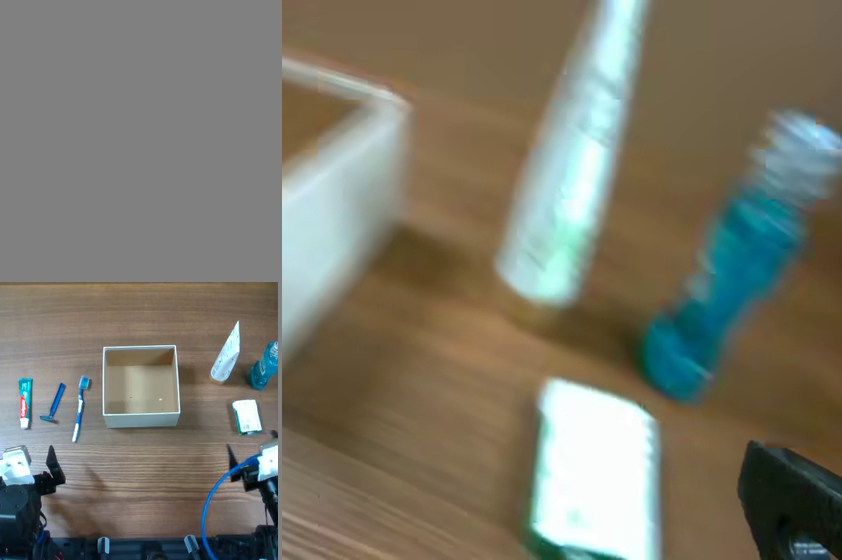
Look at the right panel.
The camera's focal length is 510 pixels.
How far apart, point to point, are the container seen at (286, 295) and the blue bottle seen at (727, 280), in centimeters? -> 24
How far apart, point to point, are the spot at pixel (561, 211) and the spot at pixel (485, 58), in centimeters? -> 38
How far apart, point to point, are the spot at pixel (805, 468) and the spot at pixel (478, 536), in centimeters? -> 19
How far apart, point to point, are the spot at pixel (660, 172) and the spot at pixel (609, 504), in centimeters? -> 41
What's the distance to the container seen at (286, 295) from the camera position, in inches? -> 10
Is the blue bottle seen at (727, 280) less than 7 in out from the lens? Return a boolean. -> false
